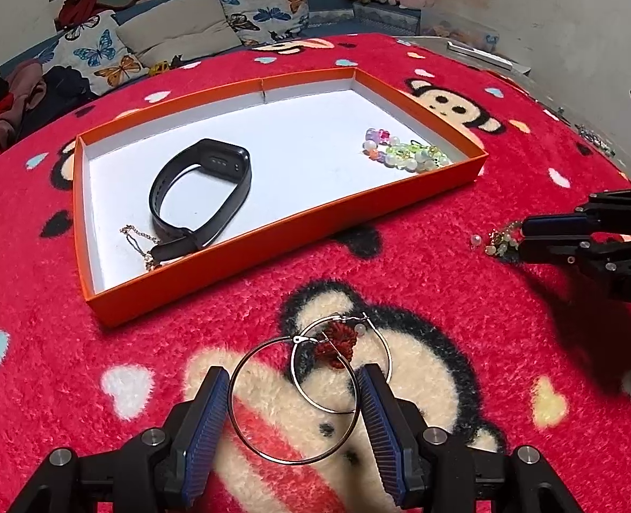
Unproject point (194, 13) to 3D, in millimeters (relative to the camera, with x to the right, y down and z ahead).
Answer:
(-604, -1315, 1315)

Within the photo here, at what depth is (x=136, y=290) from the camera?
141 mm

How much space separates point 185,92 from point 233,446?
1.212ft

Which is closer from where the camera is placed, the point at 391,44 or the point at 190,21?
the point at 391,44

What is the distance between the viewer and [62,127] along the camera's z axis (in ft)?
0.995

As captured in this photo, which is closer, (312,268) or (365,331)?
(365,331)

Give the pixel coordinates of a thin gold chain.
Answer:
(141,244)

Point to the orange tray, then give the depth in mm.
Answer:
(235,265), 171 mm

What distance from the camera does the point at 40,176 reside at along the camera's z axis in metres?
0.239

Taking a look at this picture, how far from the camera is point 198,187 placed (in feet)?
0.727

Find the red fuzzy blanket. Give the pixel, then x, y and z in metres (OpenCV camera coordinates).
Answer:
(401, 263), at (0.052, 0.004, 0.193)

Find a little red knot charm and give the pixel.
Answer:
[339,342]

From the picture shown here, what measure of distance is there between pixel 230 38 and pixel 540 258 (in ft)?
6.069

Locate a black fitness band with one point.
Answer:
(203, 193)

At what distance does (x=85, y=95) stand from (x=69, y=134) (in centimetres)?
101.6

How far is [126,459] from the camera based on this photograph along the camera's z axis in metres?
0.060

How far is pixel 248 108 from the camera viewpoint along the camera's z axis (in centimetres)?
30.0

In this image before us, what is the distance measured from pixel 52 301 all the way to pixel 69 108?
1.237m

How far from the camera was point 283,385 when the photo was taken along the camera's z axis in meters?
0.143

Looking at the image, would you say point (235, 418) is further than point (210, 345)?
No

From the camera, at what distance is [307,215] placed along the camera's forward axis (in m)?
0.173

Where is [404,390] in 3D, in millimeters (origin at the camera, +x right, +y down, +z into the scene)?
(43, 63, 144)
